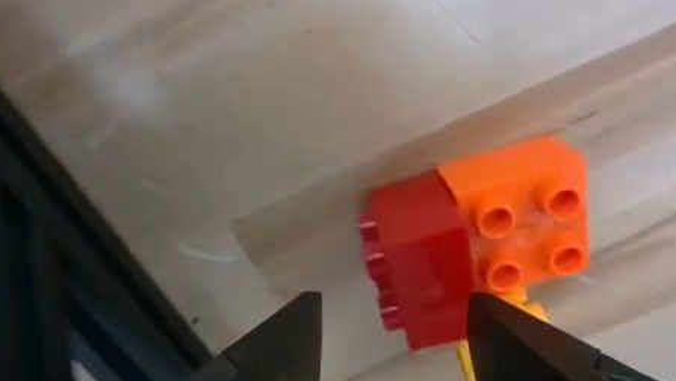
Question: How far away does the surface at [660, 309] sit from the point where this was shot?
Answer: 16.1 cm

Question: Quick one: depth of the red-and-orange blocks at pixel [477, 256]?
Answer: 12.0 cm

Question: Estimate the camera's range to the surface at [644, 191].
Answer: 14.2 cm

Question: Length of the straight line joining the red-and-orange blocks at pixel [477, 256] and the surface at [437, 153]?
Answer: 3.1 cm

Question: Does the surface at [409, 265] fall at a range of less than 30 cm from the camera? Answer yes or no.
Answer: Yes

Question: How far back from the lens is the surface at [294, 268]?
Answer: 14.9 cm

